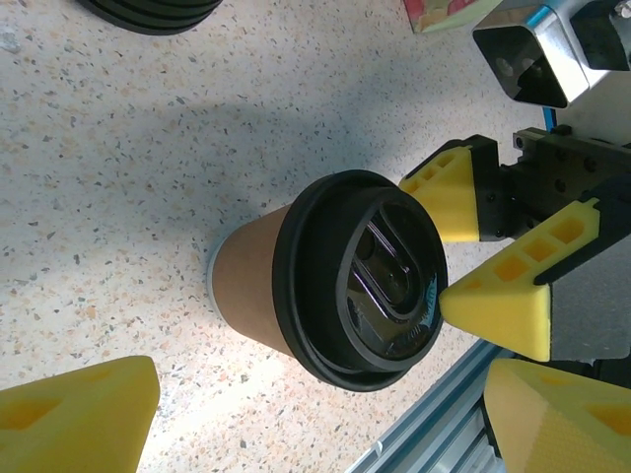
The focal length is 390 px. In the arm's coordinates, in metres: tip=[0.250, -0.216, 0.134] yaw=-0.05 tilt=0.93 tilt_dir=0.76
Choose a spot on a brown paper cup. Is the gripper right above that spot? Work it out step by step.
Brown paper cup: pixel (251, 286)
Going straight down, the gripper lands at: (148, 333)
Error right in the picture ≈ 0.020 m
Error up in the picture ≈ 0.022 m
Picture right, in the arm's axes = (cos(yaw), sin(yaw)) = (cos(-0.05), sin(-0.05)) = (0.999, -0.050)
Picture up, in the arm's axes = (-sin(yaw), cos(yaw)) = (0.050, 0.999)
Move = error right × picture right + error up × picture up = 0.020 × (0.999, -0.050) + 0.022 × (0.050, 0.999) = (0.021, 0.021) m
New position = tip + move = (0.250, -0.216) + (0.021, 0.021) = (0.271, -0.195) m
Length of the move = √(0.021² + 0.021²) = 0.030 m
Lined up (within 0.02 m)? 0.030 ≥ 0.02, so no
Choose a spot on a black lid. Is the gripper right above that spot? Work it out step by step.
Black lid: pixel (365, 281)
Going straight down, the gripper lands at: (148, 333)
Error right in the picture ≈ 0.039 m
Error up in the picture ≈ 0.024 m
Picture right, in the arm's axes = (cos(yaw), sin(yaw)) = (cos(-0.05), sin(-0.05)) = (0.999, -0.050)
Picture up, in the arm's axes = (-sin(yaw), cos(yaw)) = (0.050, 0.999)
Move = error right × picture right + error up × picture up = 0.039 × (0.999, -0.050) + 0.024 × (0.050, 0.999) = (0.040, 0.022) m
New position = tip + move = (0.250, -0.216) + (0.040, 0.022) = (0.290, -0.194) m
Length of the move = √(0.040² + 0.022²) = 0.046 m
Lined up (within 0.02 m)? 0.046 ≥ 0.02, so no
